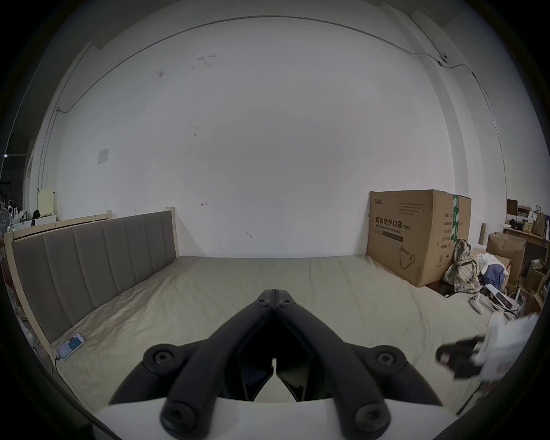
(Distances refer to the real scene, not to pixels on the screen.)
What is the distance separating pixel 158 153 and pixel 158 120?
0.35 meters

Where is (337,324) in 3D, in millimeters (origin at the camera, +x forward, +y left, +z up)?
(458, -214, -357)

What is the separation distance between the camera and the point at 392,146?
103.8 centimetres

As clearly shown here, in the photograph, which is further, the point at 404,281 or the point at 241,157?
the point at 241,157

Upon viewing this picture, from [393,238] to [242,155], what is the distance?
1.15 metres

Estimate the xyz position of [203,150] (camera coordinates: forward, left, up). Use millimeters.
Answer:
(1074, 542, 529)

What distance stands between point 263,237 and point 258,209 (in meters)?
0.20

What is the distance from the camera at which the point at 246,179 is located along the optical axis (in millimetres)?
1100

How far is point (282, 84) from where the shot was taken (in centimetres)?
99.6

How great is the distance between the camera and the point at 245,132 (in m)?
1.06

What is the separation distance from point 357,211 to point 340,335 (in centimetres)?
92.8

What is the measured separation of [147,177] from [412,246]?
197.0 cm

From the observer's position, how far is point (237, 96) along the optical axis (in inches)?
39.98

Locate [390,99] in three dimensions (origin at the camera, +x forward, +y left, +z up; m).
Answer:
(0.974, -1.068, 1.123)

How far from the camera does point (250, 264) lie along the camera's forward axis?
40.35 inches

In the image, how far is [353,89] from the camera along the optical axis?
98.3 centimetres

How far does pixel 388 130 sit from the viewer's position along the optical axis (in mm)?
1020

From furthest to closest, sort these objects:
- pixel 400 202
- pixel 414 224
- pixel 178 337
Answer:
pixel 400 202
pixel 414 224
pixel 178 337

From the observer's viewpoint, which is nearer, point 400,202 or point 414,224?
point 414,224

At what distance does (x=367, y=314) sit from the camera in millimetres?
481

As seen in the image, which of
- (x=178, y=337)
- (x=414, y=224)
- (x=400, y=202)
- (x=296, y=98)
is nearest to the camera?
(x=178, y=337)

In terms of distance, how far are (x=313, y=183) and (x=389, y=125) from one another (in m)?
0.91

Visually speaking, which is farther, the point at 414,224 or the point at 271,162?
the point at 271,162
